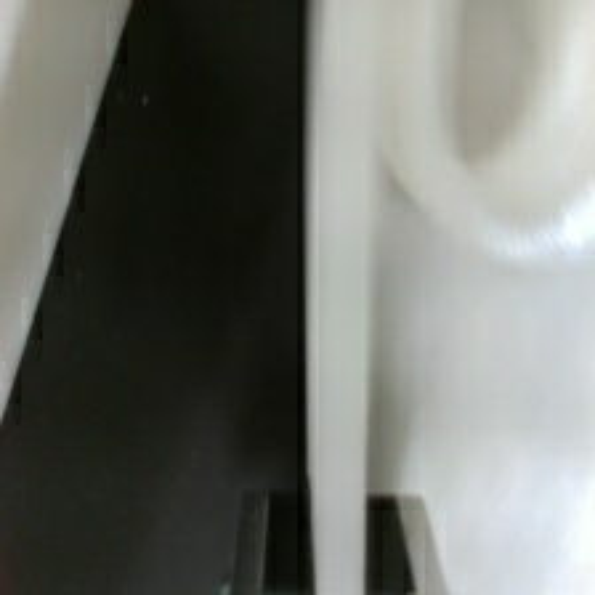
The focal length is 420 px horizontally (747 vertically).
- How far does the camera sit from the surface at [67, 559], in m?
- Approximately 0.092 m
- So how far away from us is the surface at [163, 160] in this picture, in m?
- Approximately 0.079 m
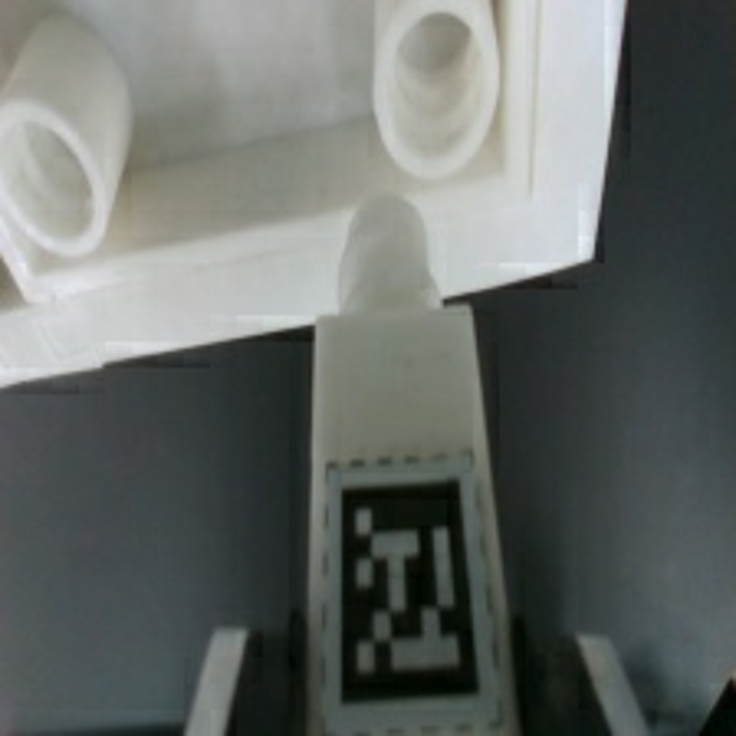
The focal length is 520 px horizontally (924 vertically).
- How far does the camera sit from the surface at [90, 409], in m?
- Approximately 0.249 m
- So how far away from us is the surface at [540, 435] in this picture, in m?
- Approximately 0.256 m
